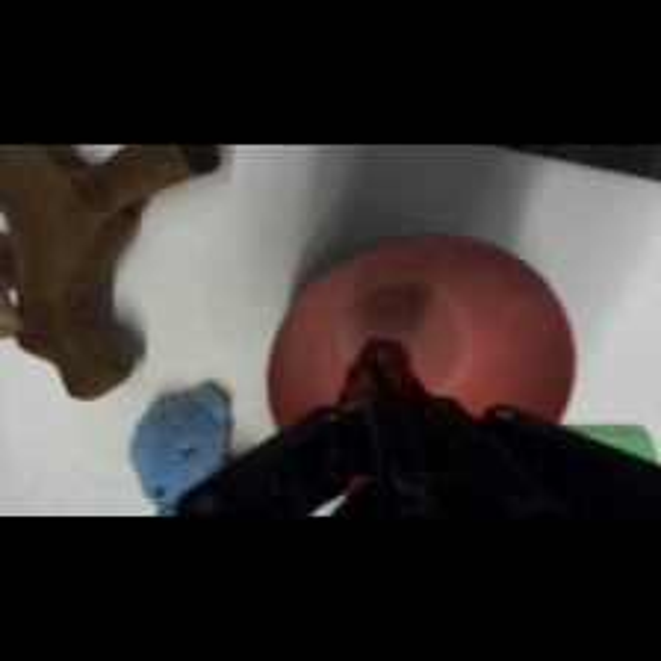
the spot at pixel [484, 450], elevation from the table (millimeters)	167
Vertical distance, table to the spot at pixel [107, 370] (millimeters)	39
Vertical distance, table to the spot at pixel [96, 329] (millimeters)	32
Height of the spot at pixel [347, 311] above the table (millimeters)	0
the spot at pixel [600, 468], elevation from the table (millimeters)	167
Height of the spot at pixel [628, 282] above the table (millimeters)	0
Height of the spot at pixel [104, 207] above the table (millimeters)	42
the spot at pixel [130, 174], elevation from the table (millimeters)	40
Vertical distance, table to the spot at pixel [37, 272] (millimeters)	48
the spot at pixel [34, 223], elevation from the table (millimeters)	49
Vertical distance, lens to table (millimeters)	242
